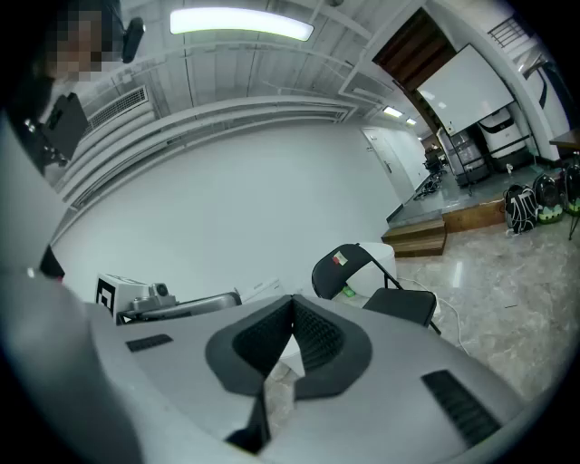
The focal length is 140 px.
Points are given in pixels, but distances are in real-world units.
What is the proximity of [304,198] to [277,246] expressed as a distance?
76.7 centimetres

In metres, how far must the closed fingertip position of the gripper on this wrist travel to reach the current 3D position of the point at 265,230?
1.502

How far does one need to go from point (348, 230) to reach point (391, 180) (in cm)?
210.4

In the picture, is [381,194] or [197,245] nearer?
[197,245]

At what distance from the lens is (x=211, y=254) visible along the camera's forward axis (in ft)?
4.386

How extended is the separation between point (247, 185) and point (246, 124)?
91.5cm

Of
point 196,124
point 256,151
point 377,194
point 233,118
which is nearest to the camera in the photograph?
point 196,124

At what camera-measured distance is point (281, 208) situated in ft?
5.571

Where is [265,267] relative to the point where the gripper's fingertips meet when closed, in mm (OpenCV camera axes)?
(-282, 399, 1391)

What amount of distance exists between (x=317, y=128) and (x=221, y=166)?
192.4cm

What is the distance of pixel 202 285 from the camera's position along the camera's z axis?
1234 mm

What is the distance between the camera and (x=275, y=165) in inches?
70.63

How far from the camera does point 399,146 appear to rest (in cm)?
349.4

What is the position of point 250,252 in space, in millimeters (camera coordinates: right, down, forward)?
(-447, 274, 1481)

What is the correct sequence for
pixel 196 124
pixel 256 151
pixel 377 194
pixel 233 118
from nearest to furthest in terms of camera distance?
pixel 196 124 < pixel 233 118 < pixel 256 151 < pixel 377 194

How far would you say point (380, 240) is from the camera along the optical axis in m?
2.201

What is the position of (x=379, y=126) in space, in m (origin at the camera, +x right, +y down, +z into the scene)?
(2.831, -3.244, 3.315)

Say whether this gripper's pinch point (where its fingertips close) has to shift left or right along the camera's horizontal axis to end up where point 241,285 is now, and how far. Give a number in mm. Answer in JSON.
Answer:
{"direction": "left", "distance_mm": 526}

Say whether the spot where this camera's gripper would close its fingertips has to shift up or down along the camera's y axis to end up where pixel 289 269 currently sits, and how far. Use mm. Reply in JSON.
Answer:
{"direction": "down", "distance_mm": 444}

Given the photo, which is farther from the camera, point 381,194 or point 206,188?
point 381,194

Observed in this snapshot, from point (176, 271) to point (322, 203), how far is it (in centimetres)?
199.8

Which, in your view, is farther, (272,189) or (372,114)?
(372,114)

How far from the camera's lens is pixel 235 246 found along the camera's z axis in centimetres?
143.6

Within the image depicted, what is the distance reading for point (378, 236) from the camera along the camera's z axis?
220.1cm

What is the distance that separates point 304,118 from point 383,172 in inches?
84.64

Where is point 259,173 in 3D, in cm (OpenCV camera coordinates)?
(-40.3, -70.9, 169.1)

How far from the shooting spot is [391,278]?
0.756 meters
